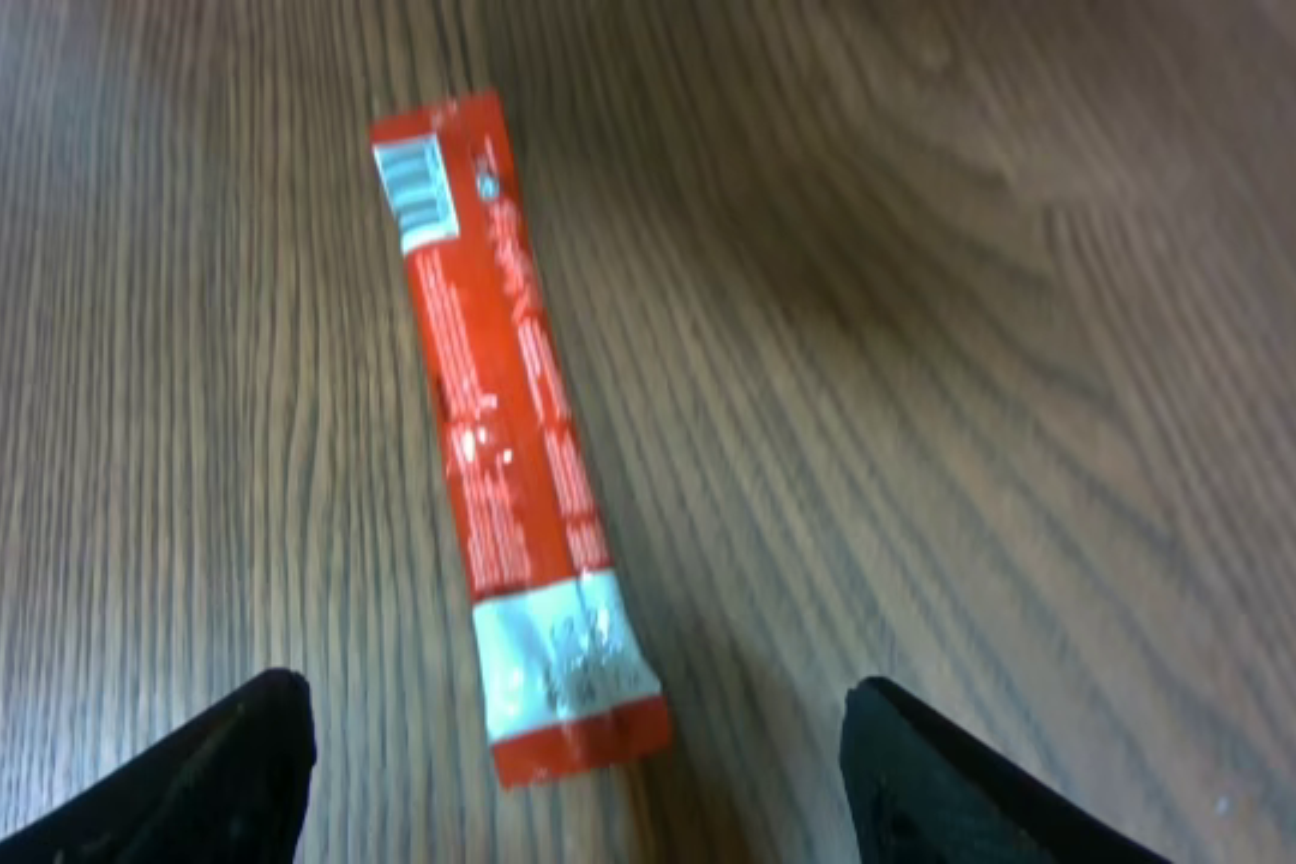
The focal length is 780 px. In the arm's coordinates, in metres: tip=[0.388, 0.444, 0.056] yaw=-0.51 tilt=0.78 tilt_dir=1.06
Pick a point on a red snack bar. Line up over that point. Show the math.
Red snack bar: at (577, 718)
Going straight down, the gripper lands at: (582, 714)
Error right in the picture ≈ -0.001 m
Error up in the picture ≈ 0.000 m
Picture right, in the arm's axes = (cos(yaw), sin(yaw)) = (cos(-0.51), sin(-0.51)) = (0.873, -0.488)
Picture up, in the arm's axes = (-sin(yaw), cos(yaw)) = (0.488, 0.873)
Move = error right · picture right + error up · picture up = -0.001 · (0.873, -0.488) + 0.000 · (0.488, 0.873) = (-0.001, 0.000) m
Target = tip + move = (0.388, 0.444) + (-0.001, 0.000) = (0.387, 0.444) m
Distance to move = √((-0.001)² + 0.000²) = 0.001 m
Already lined up (within 0.02 m)? 0.001 < 0.02, so yes
